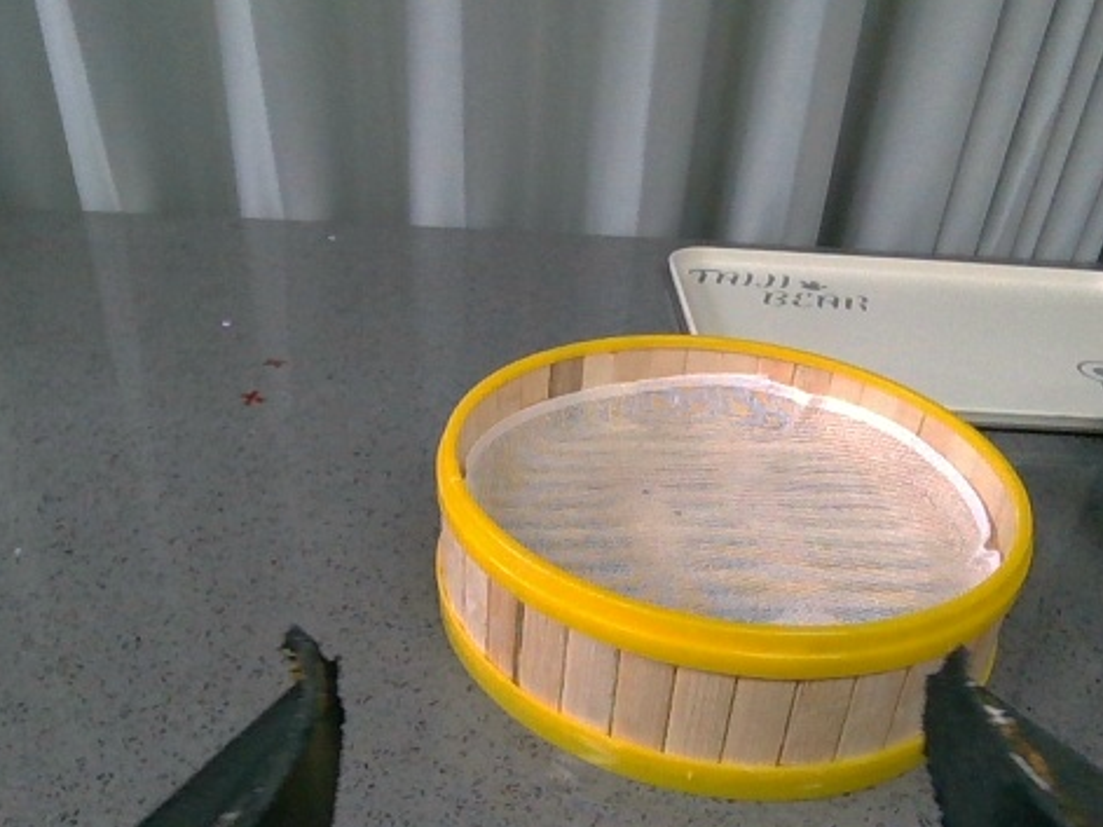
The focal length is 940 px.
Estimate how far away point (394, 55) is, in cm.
73.5
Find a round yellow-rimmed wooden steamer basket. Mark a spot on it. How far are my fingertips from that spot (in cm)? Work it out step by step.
Where the fingertips would meet: at (621, 703), depth ≈ 10.2 cm
Round yellow-rimmed wooden steamer basket: at (677, 701), depth ≈ 28.0 cm
Ahead = object depth - fingertip depth = 28.0 - 10.2 = 17.8 cm
Right of the fingertips ≈ 3.3 cm
Down from the fingertips ≈ 3.7 cm
Distance = √(ahead² + right² + down²) = √(17.8² + 3.3² + 3.7²) = 18.5 cm
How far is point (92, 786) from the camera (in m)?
0.29
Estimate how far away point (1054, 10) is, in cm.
68.7
